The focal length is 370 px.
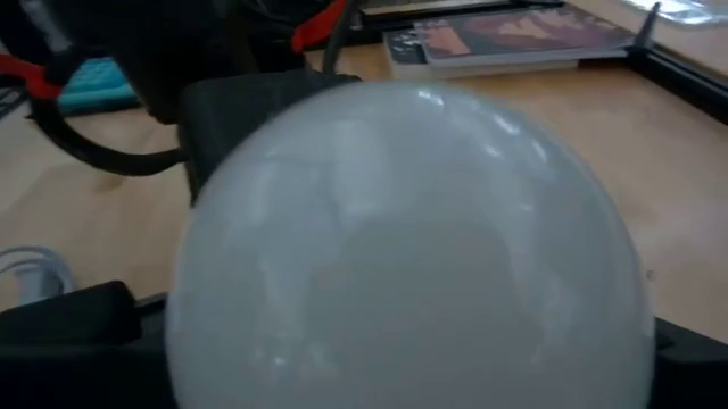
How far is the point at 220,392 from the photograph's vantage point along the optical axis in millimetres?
53

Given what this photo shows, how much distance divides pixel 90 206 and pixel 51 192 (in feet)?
0.169

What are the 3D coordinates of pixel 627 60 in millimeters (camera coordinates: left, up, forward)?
(-291, 163, 408)

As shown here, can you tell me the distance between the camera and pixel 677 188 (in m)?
0.283

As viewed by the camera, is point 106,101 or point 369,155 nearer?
point 369,155

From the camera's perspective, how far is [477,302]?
2.09 inches

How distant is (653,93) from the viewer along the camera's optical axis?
37.8cm

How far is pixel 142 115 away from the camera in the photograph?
0.419 meters

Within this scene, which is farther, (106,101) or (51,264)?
(106,101)

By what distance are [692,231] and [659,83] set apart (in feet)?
0.678

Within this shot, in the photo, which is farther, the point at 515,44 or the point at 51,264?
the point at 515,44

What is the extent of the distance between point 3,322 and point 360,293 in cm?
13.4

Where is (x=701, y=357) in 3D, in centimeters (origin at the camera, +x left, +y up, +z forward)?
(-4.9, -2.2, 5.4)

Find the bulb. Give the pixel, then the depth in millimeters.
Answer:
(410,251), 55 millimeters

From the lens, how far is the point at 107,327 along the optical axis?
0.386 ft

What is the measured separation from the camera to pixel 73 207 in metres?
0.307

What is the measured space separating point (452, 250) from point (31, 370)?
0.051m

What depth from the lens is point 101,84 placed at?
1.401 feet
